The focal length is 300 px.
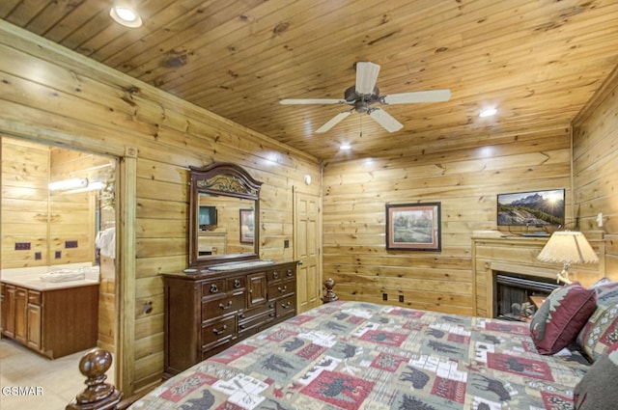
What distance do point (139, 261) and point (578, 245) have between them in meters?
3.81

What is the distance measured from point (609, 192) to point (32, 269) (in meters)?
6.61

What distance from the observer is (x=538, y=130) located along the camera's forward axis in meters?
3.90

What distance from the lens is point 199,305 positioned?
261cm

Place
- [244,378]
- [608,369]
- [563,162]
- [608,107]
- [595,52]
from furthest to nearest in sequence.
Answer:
[563,162]
[608,107]
[595,52]
[244,378]
[608,369]

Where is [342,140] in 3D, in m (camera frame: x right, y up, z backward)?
(0.49, 0.95, -4.42)

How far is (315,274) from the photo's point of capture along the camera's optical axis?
17.4 ft

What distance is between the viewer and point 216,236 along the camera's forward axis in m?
3.35

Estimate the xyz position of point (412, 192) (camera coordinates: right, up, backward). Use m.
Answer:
(1.64, 0.20, -4.79)

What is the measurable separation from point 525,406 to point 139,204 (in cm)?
281

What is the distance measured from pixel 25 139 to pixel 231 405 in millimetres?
2189

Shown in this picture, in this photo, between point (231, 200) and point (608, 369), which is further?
point (231, 200)

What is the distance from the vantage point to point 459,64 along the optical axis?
2.37 meters

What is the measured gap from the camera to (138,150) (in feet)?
8.61

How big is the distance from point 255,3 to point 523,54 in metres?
1.97

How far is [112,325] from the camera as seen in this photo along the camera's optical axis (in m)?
3.59

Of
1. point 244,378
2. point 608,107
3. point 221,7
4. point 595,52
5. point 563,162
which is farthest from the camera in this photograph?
point 563,162

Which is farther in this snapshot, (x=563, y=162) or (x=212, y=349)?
(x=563, y=162)

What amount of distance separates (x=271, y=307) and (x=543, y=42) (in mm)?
3377

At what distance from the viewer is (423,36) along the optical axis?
2025mm

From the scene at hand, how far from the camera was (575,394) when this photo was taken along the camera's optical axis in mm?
1117

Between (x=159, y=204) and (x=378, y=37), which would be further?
(x=159, y=204)

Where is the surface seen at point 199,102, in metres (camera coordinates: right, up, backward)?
(-1.12, 1.04, -3.08)
